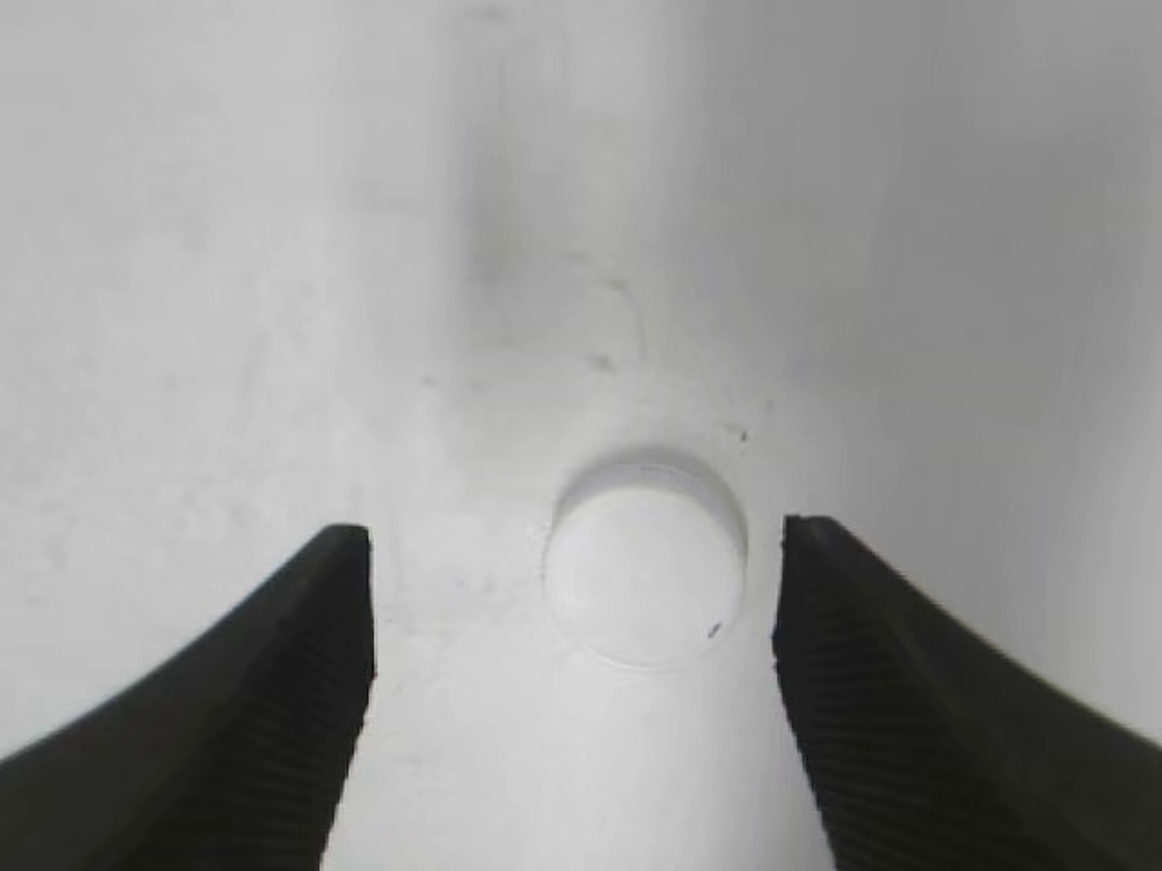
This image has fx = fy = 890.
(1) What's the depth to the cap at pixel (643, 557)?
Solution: 179 mm.
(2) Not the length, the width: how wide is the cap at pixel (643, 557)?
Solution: 40 mm.
